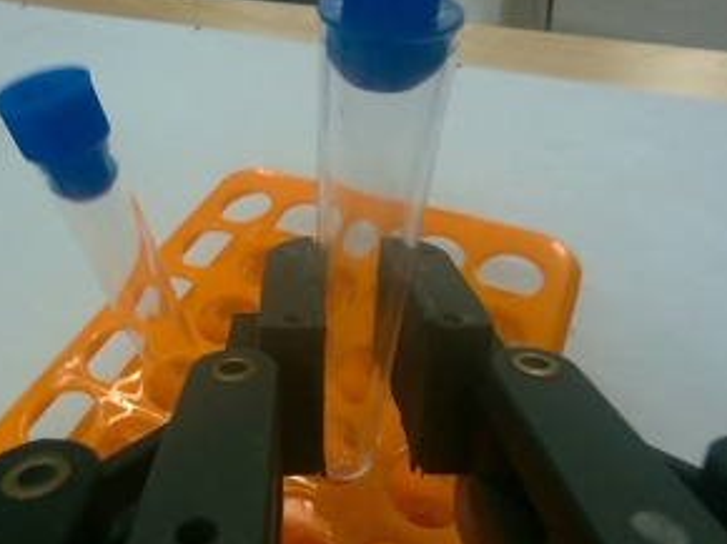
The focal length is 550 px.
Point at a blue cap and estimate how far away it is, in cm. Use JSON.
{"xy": [48, 109], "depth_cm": 8.6}
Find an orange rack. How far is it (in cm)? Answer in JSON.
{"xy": [369, 540], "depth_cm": 11.0}
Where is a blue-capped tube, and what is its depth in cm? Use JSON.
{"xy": [389, 28], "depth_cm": 4.6}
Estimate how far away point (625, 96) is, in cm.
28.7
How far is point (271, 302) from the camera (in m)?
0.085
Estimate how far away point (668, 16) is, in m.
1.632
